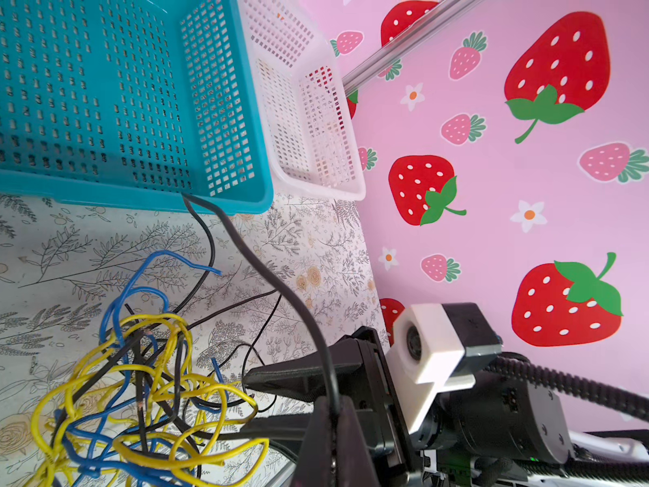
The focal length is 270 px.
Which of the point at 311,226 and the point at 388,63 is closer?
the point at 311,226

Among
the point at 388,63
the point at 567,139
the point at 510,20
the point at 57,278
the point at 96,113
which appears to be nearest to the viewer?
the point at 57,278

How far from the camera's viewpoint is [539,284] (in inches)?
22.13

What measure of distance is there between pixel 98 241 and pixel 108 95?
16.2 centimetres

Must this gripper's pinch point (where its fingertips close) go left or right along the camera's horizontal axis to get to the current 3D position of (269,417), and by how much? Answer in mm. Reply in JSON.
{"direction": "left", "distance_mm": 34}

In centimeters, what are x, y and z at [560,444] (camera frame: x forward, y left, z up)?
(16.9, -15.7, -12.4)

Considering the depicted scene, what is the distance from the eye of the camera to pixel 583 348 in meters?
0.523

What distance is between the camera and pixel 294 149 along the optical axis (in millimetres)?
578

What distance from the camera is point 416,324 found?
141mm

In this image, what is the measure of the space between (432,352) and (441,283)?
24.11 inches

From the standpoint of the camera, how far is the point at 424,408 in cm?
15.9

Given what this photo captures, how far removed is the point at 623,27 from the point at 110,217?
2.783 feet

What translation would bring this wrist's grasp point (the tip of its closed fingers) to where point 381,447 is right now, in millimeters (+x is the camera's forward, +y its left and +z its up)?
(65, -32, -59)

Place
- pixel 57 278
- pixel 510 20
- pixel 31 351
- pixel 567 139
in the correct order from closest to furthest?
pixel 31 351
pixel 57 278
pixel 567 139
pixel 510 20

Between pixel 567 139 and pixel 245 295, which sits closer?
pixel 245 295

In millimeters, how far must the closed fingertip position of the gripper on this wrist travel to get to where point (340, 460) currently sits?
27

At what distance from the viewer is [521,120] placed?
1.877 feet

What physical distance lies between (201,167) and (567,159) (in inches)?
26.42

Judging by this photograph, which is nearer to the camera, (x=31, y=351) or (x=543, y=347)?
(x=31, y=351)

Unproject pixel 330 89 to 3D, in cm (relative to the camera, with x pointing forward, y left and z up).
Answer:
(60.2, -1.4, 30.9)

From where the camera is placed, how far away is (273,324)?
43.3 cm

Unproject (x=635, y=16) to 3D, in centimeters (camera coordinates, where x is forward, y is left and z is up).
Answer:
(47.2, -54.2, 36.7)

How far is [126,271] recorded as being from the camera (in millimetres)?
299

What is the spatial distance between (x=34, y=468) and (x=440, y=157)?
2.565ft

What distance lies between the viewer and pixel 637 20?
47.1 centimetres

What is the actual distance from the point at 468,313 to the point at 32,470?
34.3cm

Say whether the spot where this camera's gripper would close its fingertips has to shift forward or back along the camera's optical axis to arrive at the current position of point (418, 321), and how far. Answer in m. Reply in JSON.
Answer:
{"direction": "forward", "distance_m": 0.048}
